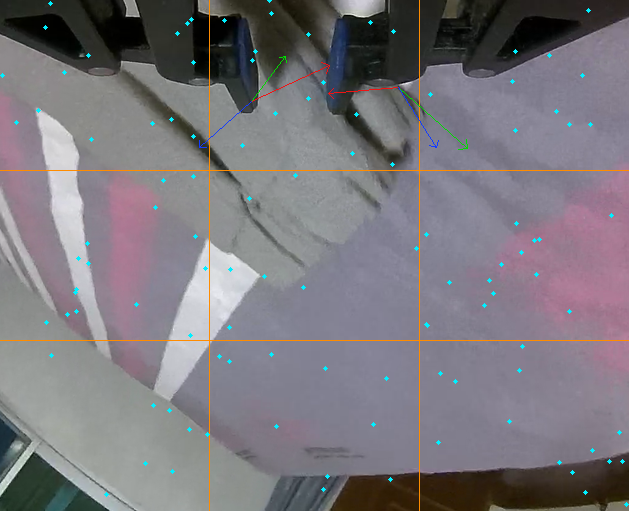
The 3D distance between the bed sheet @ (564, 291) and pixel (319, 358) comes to 216 millimeters.
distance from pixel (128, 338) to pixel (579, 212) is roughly 702 millimeters
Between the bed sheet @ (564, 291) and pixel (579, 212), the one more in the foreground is pixel (579, 212).
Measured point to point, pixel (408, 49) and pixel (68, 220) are 465 millimeters apart.
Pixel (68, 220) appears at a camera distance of 449 millimeters.
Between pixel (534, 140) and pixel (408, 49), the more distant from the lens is pixel (534, 140).
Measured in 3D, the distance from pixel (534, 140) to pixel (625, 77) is 46 millimeters.
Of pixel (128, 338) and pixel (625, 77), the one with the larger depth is pixel (128, 338).
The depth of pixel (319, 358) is 369 millimeters.
